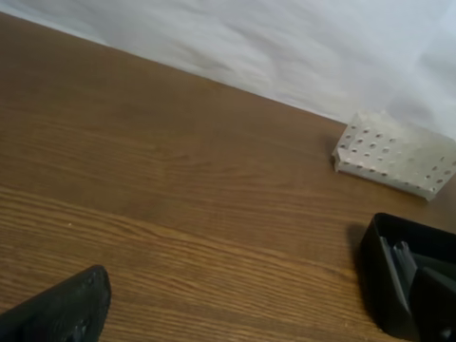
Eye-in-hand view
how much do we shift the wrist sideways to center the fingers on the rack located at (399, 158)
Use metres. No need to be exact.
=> 0.21 m to the right.
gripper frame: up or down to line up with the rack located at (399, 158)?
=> Down.
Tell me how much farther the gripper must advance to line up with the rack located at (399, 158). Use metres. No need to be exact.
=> 0.37 m.
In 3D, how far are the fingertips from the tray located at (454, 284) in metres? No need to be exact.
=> 0.06 m.
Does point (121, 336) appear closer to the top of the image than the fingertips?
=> No.
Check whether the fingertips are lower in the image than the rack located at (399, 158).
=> Yes.
